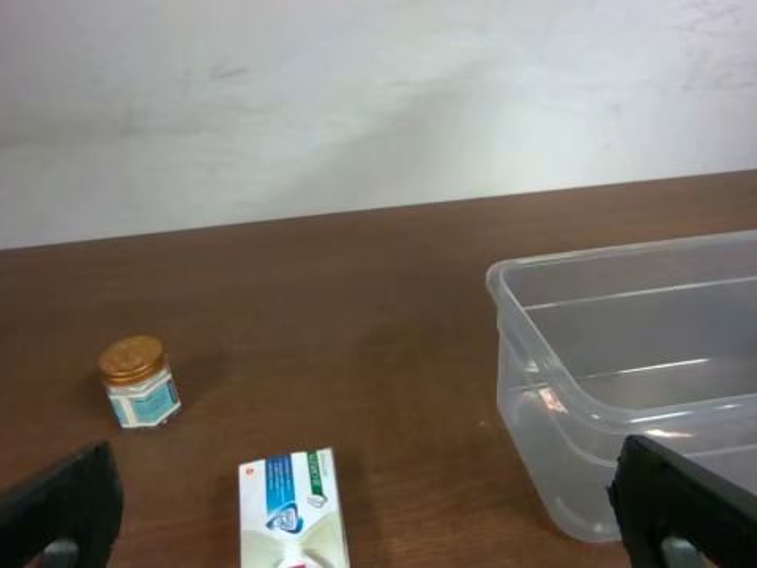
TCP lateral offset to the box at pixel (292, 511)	left 1.5 inches
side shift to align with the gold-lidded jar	left 5.6 inches
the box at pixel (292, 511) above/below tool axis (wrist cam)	down 5.3 inches
